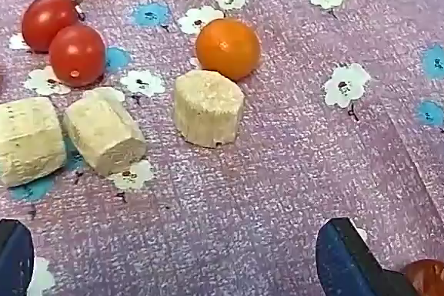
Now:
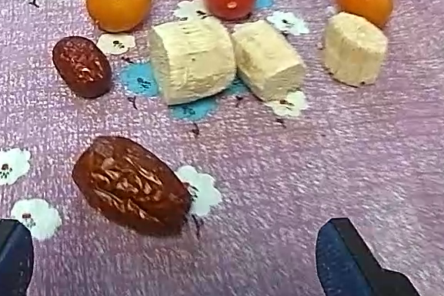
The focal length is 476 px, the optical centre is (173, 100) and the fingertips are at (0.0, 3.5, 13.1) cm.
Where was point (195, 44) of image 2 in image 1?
[19, 129]
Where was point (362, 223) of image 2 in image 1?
out of view
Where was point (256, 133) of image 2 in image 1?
[94, 211]
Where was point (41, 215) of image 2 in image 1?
out of view
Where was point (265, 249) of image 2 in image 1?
out of view
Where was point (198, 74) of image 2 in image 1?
[24, 159]
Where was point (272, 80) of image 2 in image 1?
[103, 157]
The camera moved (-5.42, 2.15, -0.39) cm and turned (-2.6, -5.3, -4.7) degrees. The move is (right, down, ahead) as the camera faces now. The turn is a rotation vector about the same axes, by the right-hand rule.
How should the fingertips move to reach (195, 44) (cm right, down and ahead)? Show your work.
Match in image 1: (19, 129)
Lens distortion: small
Corrected for the turn = (19, 129) rotated by (2.6, 5.3, 4.7) degrees = (66, 96)
Disparity in x = 66 - 195 = -129 px
Pixels from centre = 66 - 173 = -107 px
Depth = (focal length * move right - pixels from centre * move ahead) / disparity = (476 * (-5.42) - (-107) * (-0.39)) / (-129) = (-2579.92 - 41.73) / (-129) = -2621.65 / (-129) = 20.3 cm
Right of the camera = (x - centre x) * depth / focal length = (195 - 173) * 20.3 / 476 = 0.9 cm
Down from the camera = (y - centre y) * depth / focal length = (44 - 100) * 20.3 / 476 = -2.4 cm
Offset = (right, down, depth) - fingertips = (0.9, -2.4, 20.3) - (0.0, 3.5, 13.1) = (0.9, -5.9, 7.2) cm
Between the fingers? no
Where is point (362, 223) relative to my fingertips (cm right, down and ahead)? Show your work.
Match in image 1: out of view, so can't triangulate
Depth by eye: about 17.8 cm
Right of the camera: about 7.7 cm
Down from the camera: about 5.0 cm
Offset = (right, down, depth) - fingertips = (7.7, 5.0, 17.8) - (0.0, 3.5, 13.1) = (7.7, 1.5, 4.7) cm
Between the fingers? no
